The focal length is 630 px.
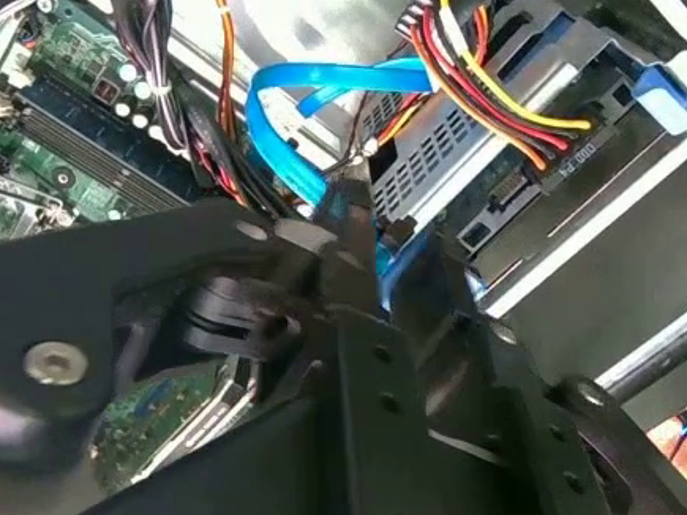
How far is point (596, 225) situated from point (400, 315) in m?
0.079

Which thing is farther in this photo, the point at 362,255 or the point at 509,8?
the point at 509,8

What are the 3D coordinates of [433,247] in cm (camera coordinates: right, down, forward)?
(2.1, -0.2, 14.7)

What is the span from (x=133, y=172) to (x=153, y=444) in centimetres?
15.2

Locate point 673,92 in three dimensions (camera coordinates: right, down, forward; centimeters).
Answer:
(8.6, -4.3, 16.3)

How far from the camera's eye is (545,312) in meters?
0.277

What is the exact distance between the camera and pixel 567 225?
0.618 feet

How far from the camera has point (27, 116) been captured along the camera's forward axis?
0.286 m

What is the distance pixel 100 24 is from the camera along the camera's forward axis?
28.7 centimetres

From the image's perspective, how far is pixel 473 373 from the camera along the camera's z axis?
10.9 cm

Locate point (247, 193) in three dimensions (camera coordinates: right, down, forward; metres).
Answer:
(-0.040, -0.026, 0.259)

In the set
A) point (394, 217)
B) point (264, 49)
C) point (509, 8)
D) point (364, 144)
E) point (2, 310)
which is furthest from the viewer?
point (264, 49)

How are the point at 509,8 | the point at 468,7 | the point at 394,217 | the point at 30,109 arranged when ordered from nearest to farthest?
the point at 468,7, the point at 394,217, the point at 509,8, the point at 30,109

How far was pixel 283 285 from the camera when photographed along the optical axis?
10.9 cm

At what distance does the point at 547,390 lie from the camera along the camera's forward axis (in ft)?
0.374

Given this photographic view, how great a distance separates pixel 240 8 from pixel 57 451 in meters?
0.270

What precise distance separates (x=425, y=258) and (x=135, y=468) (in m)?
0.277

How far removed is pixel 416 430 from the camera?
0.078 m

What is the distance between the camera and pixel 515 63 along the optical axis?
0.668 feet

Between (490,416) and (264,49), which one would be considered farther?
(264,49)

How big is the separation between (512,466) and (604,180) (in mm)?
119

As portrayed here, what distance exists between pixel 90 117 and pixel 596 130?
0.224m

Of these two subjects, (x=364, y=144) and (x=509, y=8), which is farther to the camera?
(x=364, y=144)
